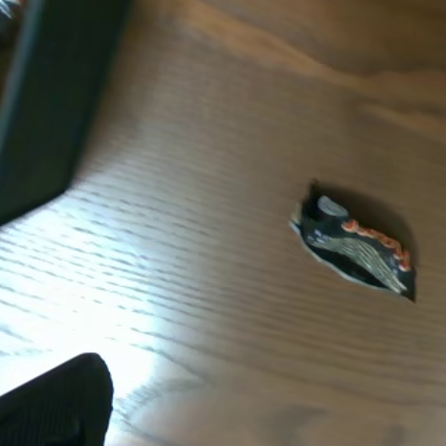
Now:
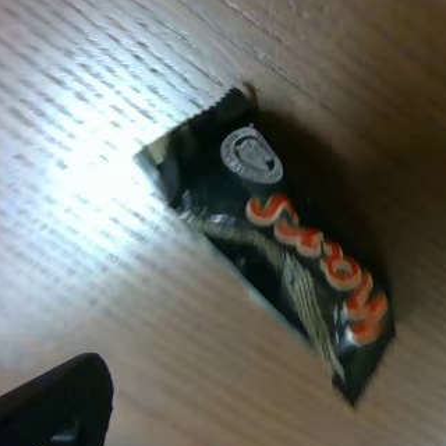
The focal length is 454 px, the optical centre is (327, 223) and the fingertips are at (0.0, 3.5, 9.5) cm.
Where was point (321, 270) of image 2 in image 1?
[380, 242]
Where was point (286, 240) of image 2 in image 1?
[363, 234]
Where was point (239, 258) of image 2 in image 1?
[338, 256]
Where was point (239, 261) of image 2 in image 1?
[334, 260]
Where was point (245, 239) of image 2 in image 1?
[342, 243]
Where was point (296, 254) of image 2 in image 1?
[366, 239]
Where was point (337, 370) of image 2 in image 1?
[401, 286]
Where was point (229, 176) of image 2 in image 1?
[329, 217]
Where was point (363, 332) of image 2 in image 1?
[405, 265]
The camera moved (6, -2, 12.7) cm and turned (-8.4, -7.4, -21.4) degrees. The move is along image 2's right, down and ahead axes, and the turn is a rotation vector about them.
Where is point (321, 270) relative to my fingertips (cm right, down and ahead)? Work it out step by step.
Match in image 1: (380, 242)
Lens distortion: small
Corrected for the turn = (380, 242) rotated by (8.4, 7.4, 21.4) degrees = (441, 206)
Shift in x = 441 - 321 = 120 px
Pixels from centre = 441 - 327 = 114 px
Depth = (focal length * move right - pixels from centre * move ahead) / shift = (454 * 6 - 114 * 12.7) / 120 = (2724 - 1447.8) / 120 = 1276.2 / 120 = 10.6 cm
Right of the camera = (x - centre x) * depth / focal length = (321 - 327) * 10.6 / 454 = -0.1 cm
Down from the camera = (y - centre y) * depth / focal length = (270 - 223) * 10.6 / 454 = 1.1 cm
Offset = (right, down, depth) - fingertips = (-0.1, 1.1, 10.6) - (0.0, 3.5, 9.5) = (-0.1, -2.4, 1.1) cm
Between the fingers? no
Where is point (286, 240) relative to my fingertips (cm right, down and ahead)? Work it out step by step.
Match in image 1: (363, 234)
Lens distortion: small
Corrected for the turn = (363, 234) rotated by (8.4, 7.4, 21.4) degrees = (428, 192)
Shift in x = 428 - 286 = 142 px
Pixels from centre = 428 - 327 = 101 px
Depth = (focal length * move right - pixels from centre * move ahead) / shift = (454 * 6 - 101 * 12.7) / 142 = (2724 - 1282.7) / 142 = 1441.3 / 142 = 10.2 cm
Right of the camera = (x - centre x) * depth / focal length = (286 - 327) * 10.2 / 454 = -0.9 cm
Down from the camera = (y - centre y) * depth / focal length = (240 - 223) * 10.2 / 454 = 0.4 cm
Offset = (right, down, depth) - fingertips = (-0.9, 0.4, 10.2) - (0.0, 3.5, 9.5) = (-0.9, -3.1, 0.7) cm
Between the fingers? no
